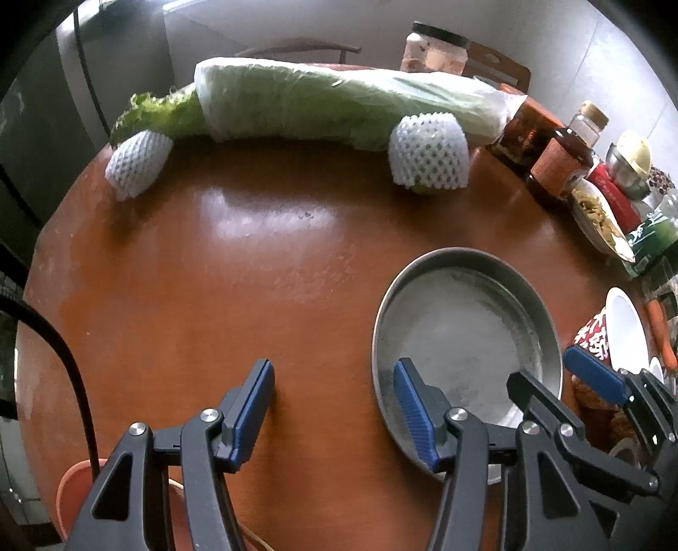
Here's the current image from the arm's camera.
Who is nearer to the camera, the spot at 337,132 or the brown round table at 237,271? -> The brown round table at 237,271.
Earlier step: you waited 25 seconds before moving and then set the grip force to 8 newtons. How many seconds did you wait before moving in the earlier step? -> You waited 25 seconds.
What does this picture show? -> It shows your grippers over a reddish-brown wooden table that holds a round metal pan, a wrapped leafy vegetable, and various jars, bottles and food items.
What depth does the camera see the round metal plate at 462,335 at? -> 14.5 centimeters.
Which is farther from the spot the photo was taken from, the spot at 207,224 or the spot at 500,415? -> The spot at 207,224.
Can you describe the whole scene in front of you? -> You are looking down at a glossy reddish-brown table with a round grey metal pan on it and dark gripper fingers with blue pads in the foreground. A long leafy vegetable in clear wrap lies along the far side, with two items in white foam netting near it. Bottles, bowls and other food items crowd the right side, and a chair back is visible beyond the table.
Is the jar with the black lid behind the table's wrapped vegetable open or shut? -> The jar is shut.
